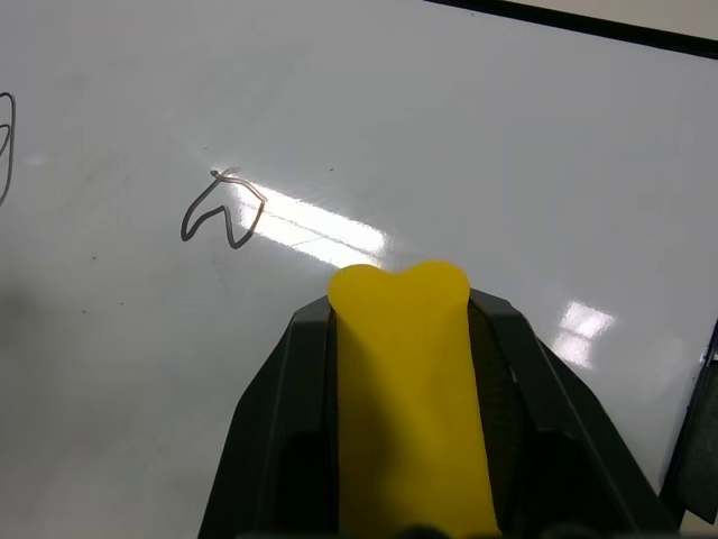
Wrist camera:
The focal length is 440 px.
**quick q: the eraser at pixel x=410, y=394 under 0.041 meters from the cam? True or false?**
false

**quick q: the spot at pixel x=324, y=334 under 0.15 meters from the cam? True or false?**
true

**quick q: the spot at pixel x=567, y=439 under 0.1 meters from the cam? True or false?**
true

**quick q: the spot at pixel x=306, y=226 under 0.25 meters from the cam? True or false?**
true

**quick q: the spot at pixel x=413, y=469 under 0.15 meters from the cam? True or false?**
true

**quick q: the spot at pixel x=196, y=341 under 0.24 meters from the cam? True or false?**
true

